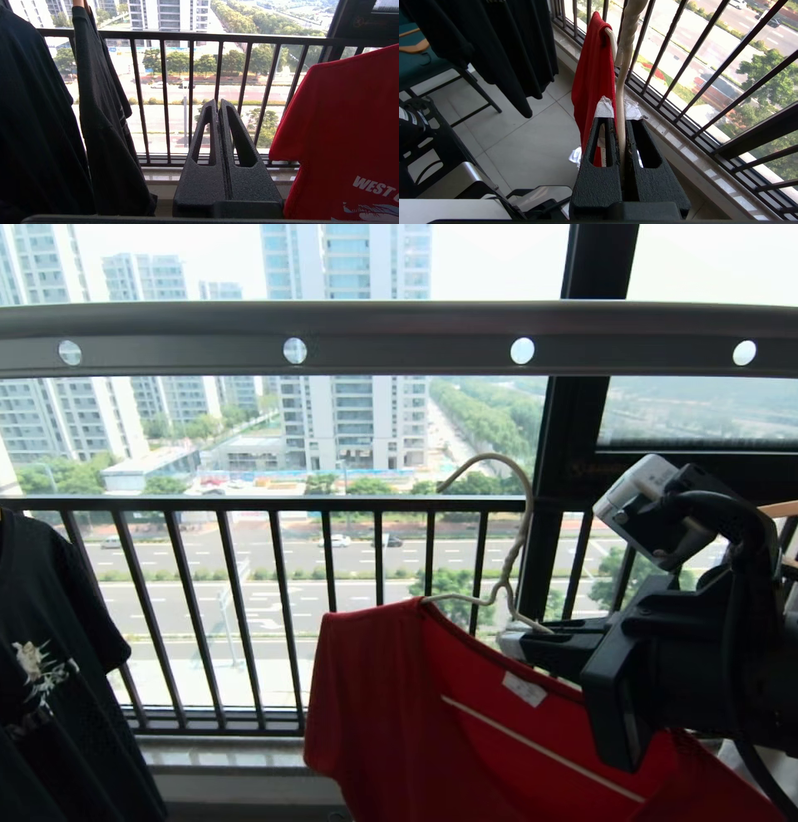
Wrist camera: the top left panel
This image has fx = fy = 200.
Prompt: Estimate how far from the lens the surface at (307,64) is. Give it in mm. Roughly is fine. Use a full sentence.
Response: The surface at (307,64) appears at a camera distance of 1012 mm.

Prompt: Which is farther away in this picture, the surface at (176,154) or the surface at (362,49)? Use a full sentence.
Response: Comparing the surface at (176,154) with the surface at (362,49), the object at greater depth is the surface at (176,154).

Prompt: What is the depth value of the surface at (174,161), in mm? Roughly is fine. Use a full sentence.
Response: The estimated depth of the surface at (174,161) from the camera is 1351 mm.

